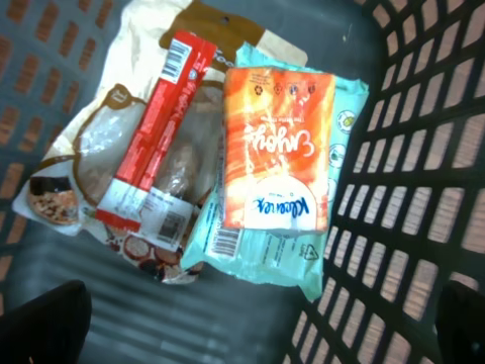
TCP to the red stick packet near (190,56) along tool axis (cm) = 20.7
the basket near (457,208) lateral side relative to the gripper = right
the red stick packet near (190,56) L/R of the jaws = left
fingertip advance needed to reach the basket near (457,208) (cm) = 5.7
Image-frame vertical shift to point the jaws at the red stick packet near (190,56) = up
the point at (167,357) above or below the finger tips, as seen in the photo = below
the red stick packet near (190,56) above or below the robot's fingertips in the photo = above
